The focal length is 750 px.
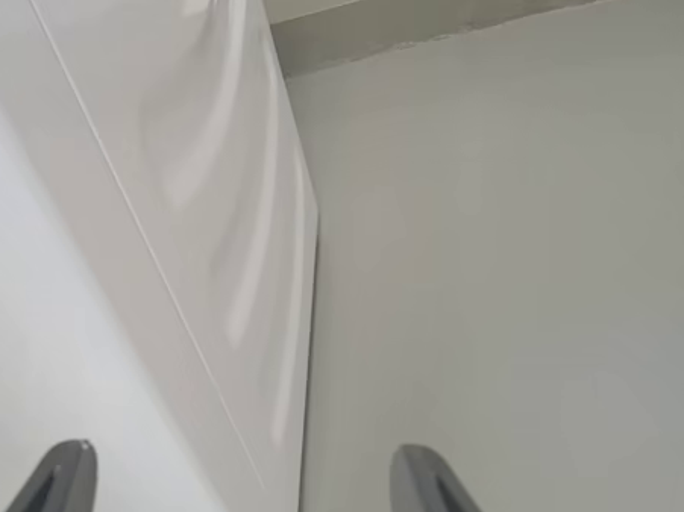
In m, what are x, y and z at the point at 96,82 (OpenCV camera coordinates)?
(-0.090, -0.064, 0.276)

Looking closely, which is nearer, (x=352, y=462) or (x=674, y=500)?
(x=674, y=500)

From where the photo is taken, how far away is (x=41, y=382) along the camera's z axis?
0.283 metres

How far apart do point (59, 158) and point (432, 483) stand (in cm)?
18.8

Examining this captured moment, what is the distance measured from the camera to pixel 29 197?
22.8 cm

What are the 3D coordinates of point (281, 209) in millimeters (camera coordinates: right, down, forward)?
(-45, -34, 565)

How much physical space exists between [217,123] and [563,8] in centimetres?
63.8

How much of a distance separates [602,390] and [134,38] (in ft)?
1.223

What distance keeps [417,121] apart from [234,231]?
452 mm

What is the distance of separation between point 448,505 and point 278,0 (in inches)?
37.58

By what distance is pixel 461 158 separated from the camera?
76.4 cm

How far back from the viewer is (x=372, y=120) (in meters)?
0.861

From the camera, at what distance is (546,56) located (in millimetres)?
878

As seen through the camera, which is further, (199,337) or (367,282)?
(367,282)

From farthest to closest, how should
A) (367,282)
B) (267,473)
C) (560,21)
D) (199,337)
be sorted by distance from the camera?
(560,21) > (367,282) > (267,473) > (199,337)

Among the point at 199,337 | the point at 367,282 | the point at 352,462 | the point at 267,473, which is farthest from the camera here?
the point at 367,282

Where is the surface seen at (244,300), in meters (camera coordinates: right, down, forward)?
(-0.055, 0.025, 0.431)

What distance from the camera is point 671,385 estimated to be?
511 millimetres

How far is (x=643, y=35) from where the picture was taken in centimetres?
86.1

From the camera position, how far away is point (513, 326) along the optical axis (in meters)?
0.582

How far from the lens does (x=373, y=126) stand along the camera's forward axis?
0.849 meters

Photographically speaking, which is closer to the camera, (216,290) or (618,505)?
(216,290)

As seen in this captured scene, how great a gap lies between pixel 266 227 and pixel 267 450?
0.153 m
